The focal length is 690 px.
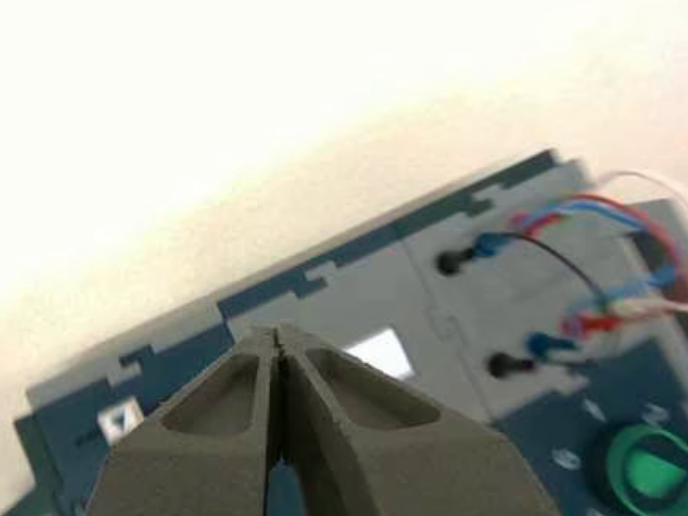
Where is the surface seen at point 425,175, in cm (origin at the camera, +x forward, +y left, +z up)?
(46.6, -5.2, 5.5)

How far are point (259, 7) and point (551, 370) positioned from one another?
29.4 cm

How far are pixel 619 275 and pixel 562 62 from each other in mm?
194

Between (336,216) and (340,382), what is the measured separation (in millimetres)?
342

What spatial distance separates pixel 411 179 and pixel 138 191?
7.02 inches

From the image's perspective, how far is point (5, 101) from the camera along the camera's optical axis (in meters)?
0.405

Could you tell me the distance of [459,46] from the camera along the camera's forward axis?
490mm

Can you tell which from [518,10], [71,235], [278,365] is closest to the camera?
[278,365]

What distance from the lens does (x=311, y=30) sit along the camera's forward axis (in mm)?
465

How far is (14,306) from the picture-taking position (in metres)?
0.386

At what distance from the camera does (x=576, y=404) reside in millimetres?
364

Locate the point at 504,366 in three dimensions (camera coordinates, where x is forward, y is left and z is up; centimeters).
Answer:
(35.7, -7.7, -5.4)

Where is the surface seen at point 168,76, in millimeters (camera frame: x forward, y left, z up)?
(435, 116, 120)

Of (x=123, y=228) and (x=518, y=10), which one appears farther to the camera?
(x=518, y=10)

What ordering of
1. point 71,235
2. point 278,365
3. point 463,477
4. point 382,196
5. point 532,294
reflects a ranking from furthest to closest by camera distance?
point 382,196 > point 71,235 > point 532,294 > point 278,365 > point 463,477

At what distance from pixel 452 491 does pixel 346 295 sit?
0.270 meters

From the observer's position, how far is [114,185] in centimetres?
41.4

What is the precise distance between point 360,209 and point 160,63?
0.163m

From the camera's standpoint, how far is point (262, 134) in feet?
1.454

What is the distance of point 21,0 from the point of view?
419mm

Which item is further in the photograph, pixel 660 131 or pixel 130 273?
pixel 660 131

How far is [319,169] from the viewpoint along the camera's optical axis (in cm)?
44.8

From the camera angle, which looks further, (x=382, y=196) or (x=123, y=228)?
(x=382, y=196)
